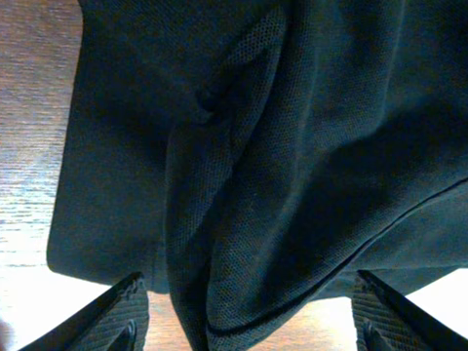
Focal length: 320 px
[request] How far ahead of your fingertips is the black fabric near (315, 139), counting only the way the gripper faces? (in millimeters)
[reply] 56 millimeters from the fingertips.
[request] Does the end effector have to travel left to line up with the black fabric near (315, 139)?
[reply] No
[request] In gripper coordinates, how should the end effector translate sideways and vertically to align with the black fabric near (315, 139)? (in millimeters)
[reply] It's 27 millimeters right and 27 millimeters up in the gripper's frame.
